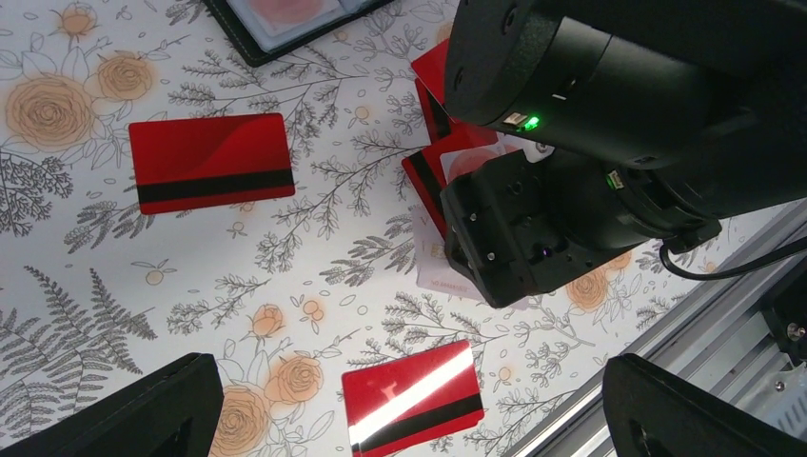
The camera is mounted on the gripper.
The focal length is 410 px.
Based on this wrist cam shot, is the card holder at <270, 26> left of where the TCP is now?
yes
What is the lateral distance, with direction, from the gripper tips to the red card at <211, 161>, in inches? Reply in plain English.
4.7 inches left or so.
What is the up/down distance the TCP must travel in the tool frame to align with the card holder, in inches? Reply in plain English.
Around 3.0 inches up, I think.
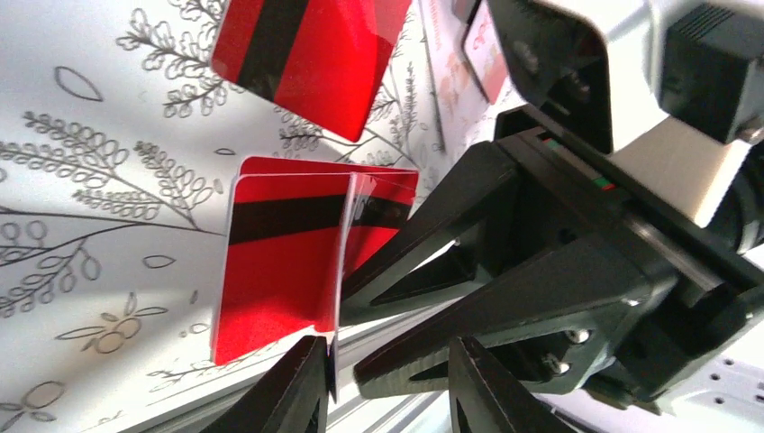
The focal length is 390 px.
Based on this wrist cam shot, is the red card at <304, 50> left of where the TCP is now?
yes
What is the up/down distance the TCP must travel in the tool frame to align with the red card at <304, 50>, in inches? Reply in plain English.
Around 2.7 inches up, I think.
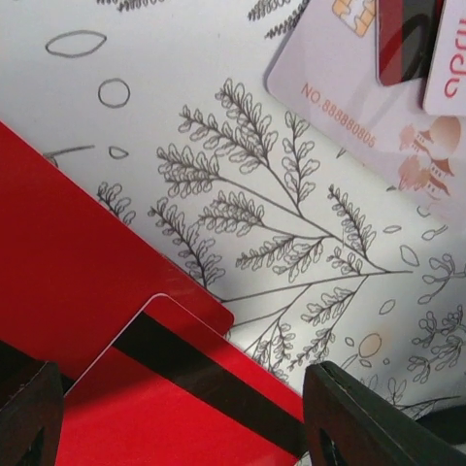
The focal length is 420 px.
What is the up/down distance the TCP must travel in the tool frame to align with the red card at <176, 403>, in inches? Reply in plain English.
Around 0.7 inches down, I think.
